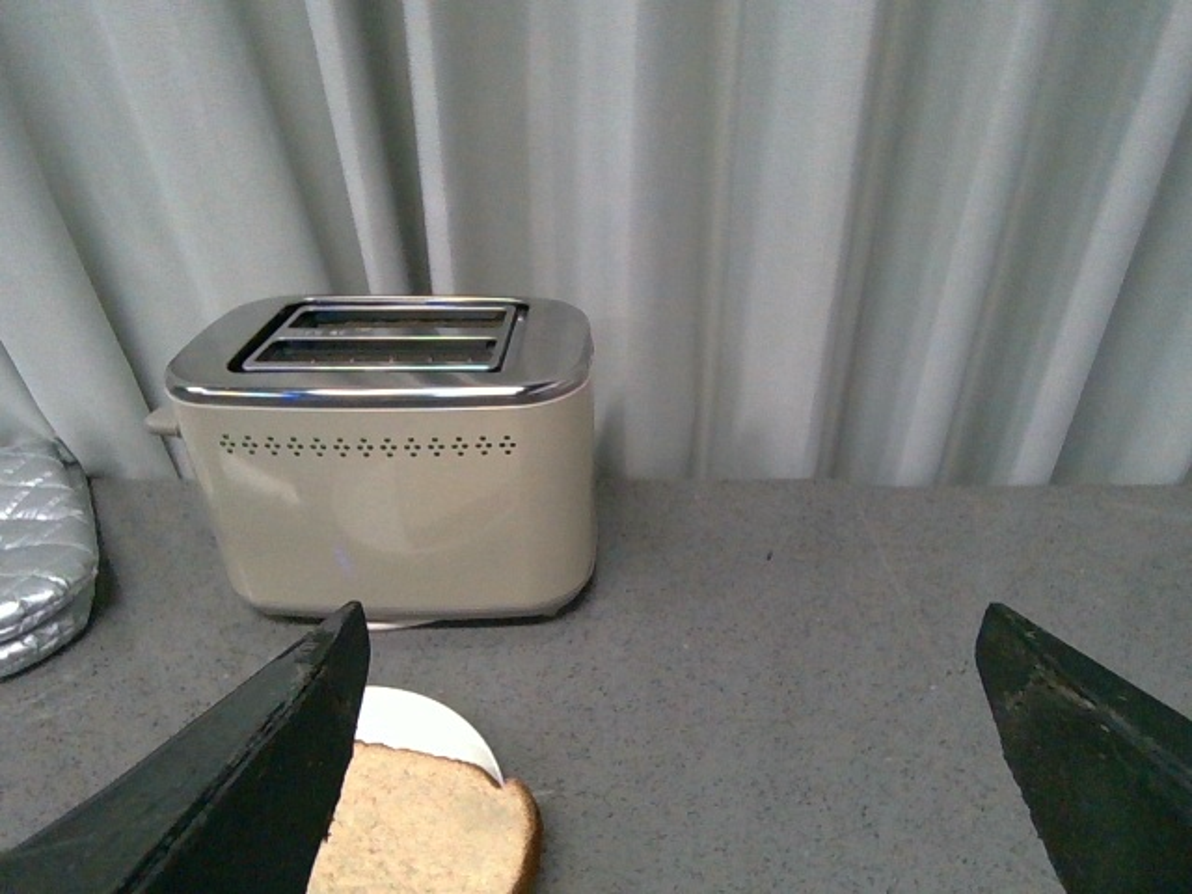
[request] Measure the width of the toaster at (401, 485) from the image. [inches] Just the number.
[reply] 9.3
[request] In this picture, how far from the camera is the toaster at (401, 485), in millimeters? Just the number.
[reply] 428
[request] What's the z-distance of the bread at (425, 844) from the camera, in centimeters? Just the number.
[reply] 34.4
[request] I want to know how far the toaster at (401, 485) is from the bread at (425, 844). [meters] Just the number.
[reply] 0.188
